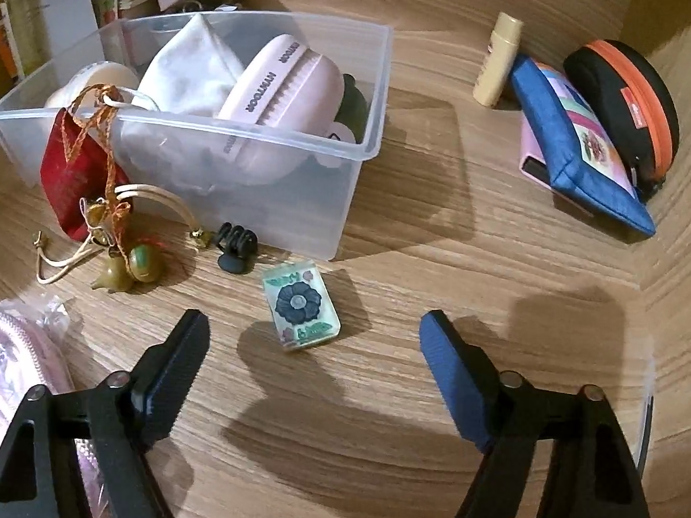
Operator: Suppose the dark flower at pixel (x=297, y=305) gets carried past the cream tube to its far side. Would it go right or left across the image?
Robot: right
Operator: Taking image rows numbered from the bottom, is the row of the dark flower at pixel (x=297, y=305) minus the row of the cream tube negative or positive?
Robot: negative
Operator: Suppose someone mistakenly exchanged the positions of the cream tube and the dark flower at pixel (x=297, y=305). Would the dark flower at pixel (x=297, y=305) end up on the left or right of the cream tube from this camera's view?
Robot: right
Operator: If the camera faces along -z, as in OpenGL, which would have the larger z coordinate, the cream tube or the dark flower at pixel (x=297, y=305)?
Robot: the dark flower
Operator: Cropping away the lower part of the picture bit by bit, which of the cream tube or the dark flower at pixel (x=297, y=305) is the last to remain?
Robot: the cream tube
